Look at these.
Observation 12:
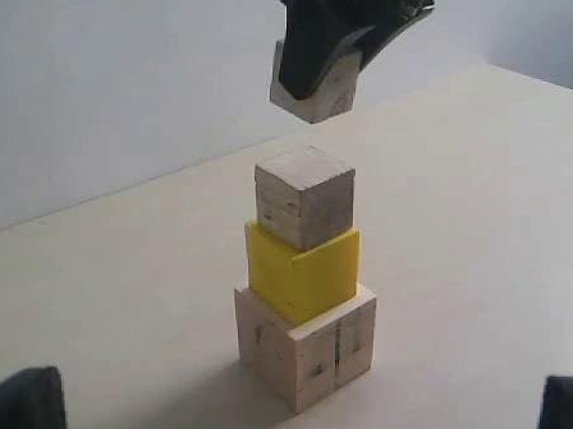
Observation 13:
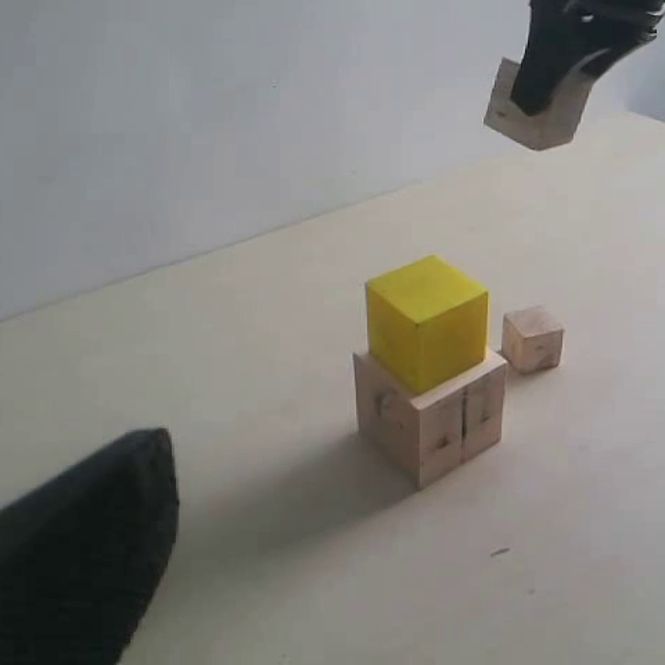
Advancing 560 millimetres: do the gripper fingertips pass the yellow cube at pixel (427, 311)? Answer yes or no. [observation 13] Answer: Yes
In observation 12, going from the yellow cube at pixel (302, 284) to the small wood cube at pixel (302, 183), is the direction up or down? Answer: up
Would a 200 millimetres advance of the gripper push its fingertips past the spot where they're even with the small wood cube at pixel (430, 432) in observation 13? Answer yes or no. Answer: No
